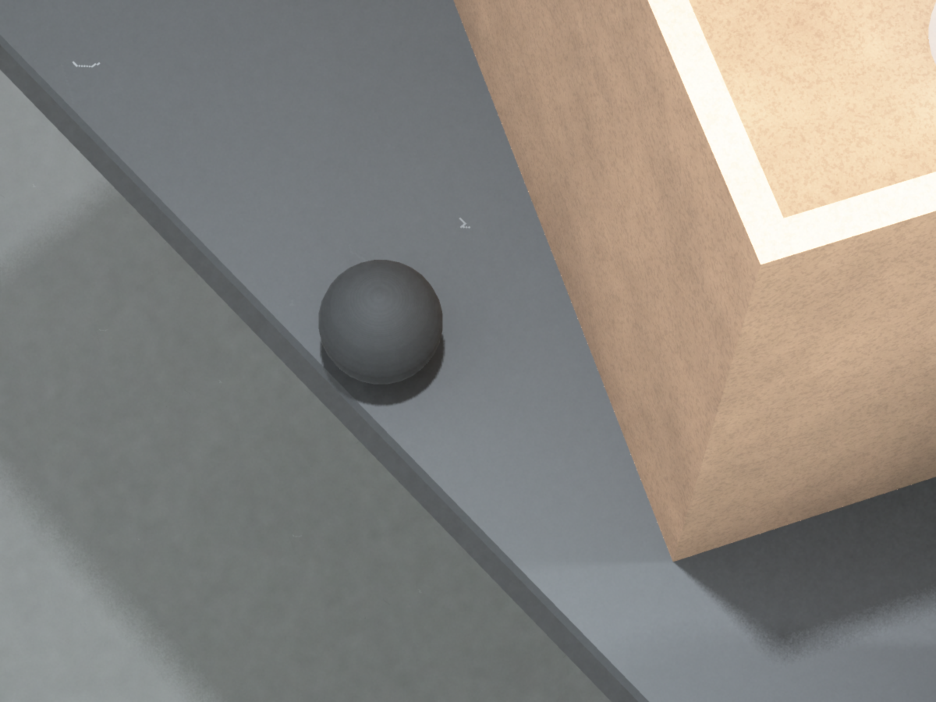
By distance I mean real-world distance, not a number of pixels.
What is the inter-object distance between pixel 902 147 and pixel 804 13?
60 mm

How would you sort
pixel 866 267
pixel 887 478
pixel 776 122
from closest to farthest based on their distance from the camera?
pixel 866 267
pixel 887 478
pixel 776 122

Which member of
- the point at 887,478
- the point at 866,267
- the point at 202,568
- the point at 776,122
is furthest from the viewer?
the point at 202,568

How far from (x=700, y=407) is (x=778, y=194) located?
0.17m

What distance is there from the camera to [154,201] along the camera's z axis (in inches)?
31.97

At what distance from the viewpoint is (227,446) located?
1530mm

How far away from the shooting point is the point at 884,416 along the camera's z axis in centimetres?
69.9

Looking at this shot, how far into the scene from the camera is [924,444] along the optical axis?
73.8cm

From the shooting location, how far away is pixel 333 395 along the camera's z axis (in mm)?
793

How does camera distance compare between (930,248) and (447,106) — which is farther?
(447,106)

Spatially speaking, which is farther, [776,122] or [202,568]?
[202,568]

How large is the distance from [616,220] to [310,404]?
862 mm

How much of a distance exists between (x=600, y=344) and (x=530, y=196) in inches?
2.67

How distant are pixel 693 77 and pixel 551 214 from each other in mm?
210

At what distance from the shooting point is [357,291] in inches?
29.76

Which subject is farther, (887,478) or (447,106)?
(447,106)

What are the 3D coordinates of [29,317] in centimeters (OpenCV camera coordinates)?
(-28.4, -2.1, 156.3)

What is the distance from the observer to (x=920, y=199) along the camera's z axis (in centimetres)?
56.8

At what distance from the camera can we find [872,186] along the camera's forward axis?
32.00 inches

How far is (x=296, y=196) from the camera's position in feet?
2.66

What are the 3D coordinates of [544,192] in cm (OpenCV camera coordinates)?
(2.5, -5.2, 78.7)

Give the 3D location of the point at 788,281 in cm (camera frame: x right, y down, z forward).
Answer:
(7.7, -1.6, 57.7)

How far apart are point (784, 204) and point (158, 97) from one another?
21.6cm
